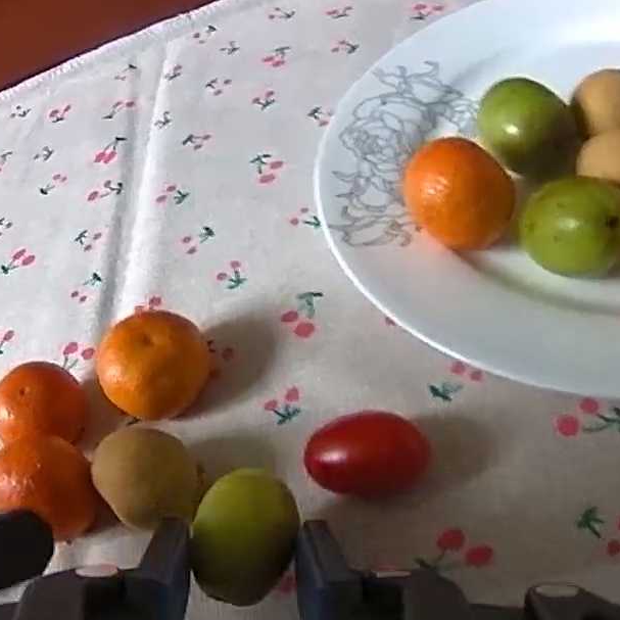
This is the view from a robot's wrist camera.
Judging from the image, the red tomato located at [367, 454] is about 1 inch long.
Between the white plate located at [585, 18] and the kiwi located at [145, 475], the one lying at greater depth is the white plate.
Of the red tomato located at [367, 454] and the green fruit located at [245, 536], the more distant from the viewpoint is the red tomato.
